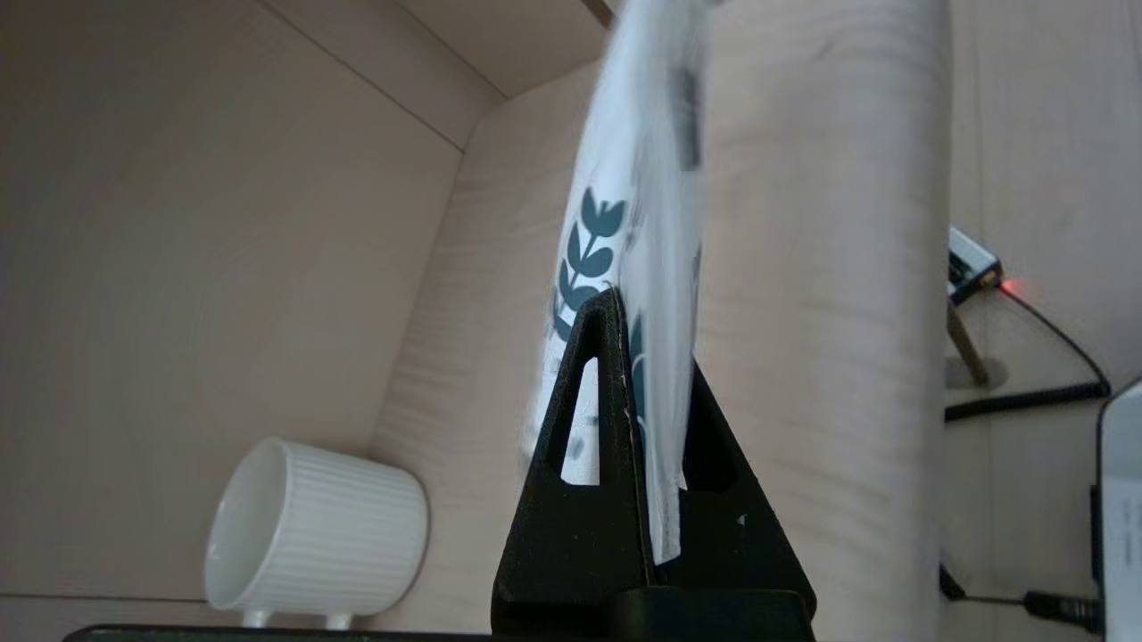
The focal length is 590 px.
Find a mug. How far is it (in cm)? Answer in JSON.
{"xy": [318, 531], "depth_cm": 31.1}
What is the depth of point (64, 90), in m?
0.336
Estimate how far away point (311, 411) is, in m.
0.426
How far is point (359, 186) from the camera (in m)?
0.462
